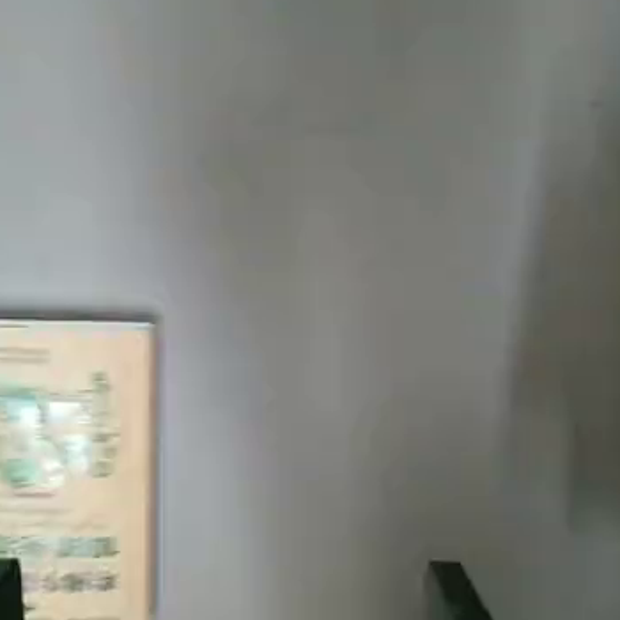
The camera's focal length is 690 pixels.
Tell me how far the end effector's fingertips are from the tan-brown book.
(1) 34 cm
(2) 22 cm
1
